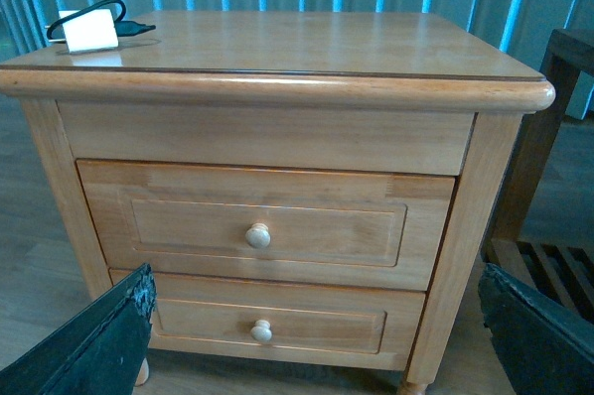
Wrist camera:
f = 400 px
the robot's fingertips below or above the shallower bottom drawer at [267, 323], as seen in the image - Above.
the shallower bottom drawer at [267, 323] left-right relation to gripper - Left.
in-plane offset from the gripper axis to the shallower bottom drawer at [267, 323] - 2cm to the left, 33cm down.
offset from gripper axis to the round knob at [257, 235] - 3cm to the left, 17cm down.
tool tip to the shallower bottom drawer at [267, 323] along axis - 26cm.
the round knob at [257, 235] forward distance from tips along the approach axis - 24cm.
